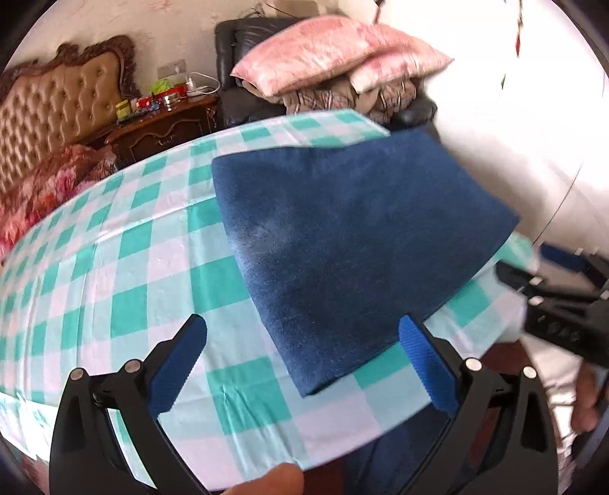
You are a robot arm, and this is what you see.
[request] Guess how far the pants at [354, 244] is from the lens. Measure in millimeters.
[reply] I'd estimate 207 millimeters.
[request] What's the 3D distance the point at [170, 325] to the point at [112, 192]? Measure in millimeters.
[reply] The distance is about 368 millimeters.
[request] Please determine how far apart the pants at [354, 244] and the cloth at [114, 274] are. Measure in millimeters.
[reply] Approximately 291 millimeters.
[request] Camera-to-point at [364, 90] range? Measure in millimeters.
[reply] That's 683 millimeters.
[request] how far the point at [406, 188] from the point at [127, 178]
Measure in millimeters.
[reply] Estimated: 520 millimeters.
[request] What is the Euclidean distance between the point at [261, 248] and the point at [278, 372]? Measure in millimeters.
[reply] 108 millimeters or so.
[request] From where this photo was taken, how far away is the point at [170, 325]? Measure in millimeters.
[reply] Somewhere near 193 millimeters.
